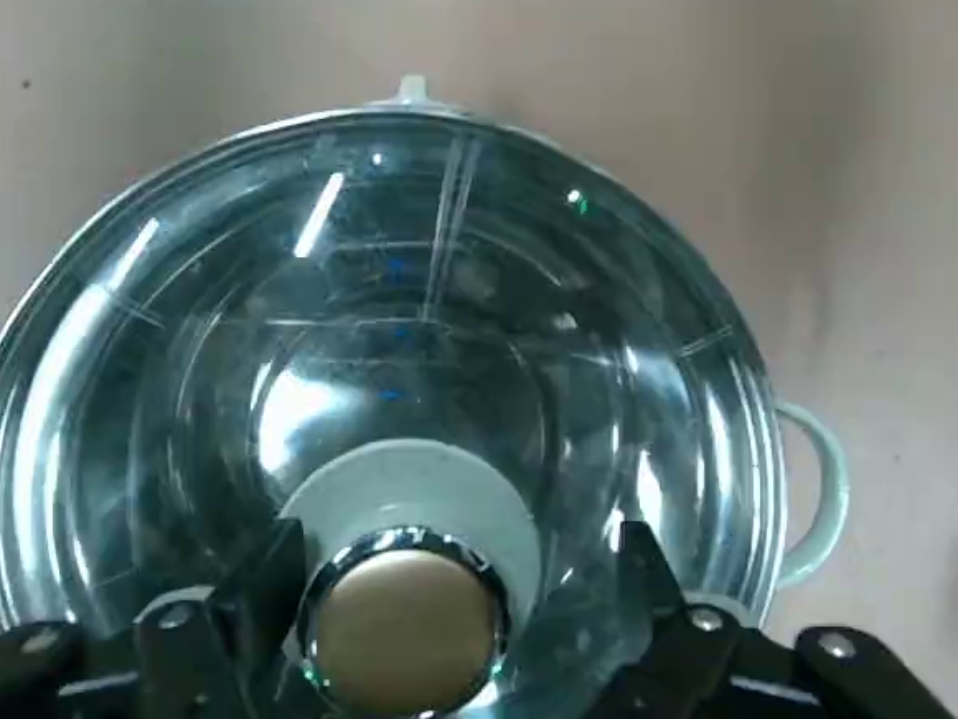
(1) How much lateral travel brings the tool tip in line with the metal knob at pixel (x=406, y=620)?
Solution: Left by 10 mm.
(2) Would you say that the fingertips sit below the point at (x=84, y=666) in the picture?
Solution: No.
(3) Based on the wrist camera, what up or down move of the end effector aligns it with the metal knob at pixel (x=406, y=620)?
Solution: Down by 6 mm.
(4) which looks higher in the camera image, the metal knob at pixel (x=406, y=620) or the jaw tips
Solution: The jaw tips.
